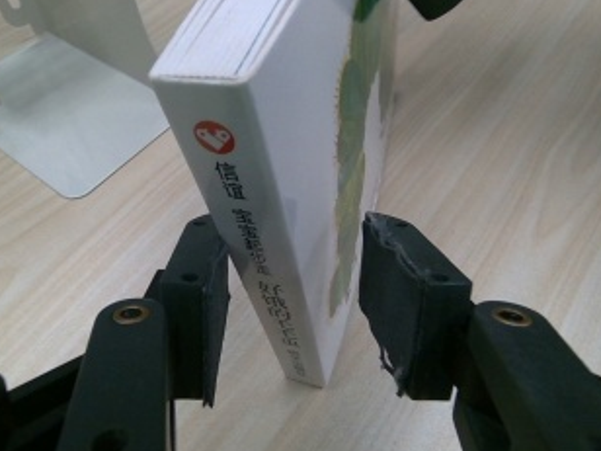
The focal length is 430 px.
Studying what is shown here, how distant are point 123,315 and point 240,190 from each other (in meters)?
0.029

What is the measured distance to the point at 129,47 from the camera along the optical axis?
233mm

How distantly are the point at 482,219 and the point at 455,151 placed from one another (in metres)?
0.044

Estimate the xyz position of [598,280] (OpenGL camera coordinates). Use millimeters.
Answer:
(127, -23, -192)

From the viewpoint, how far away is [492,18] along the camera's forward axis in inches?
11.98

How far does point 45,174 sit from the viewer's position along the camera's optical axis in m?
0.208

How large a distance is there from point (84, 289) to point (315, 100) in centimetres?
14.4

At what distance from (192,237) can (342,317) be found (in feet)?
0.282

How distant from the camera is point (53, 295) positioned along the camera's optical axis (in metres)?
0.172

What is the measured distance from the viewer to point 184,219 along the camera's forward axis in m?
0.198

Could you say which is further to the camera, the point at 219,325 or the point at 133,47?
the point at 133,47

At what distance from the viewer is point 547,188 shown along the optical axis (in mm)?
220

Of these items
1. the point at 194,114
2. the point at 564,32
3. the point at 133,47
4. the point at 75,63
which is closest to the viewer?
the point at 194,114

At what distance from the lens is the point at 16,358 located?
157mm

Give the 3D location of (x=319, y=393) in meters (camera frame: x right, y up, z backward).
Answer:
(0.007, -0.062, -0.158)

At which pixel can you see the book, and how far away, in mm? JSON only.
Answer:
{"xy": [287, 139], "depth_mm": 71}

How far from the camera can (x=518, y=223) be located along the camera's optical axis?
0.680ft
